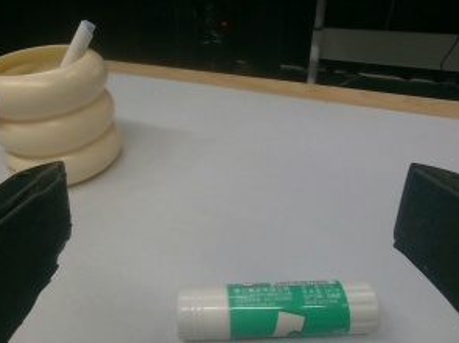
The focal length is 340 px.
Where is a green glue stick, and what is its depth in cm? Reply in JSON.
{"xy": [301, 308], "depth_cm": 16.1}
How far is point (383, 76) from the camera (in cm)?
172.8
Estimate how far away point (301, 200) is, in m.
0.257
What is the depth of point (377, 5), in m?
1.504
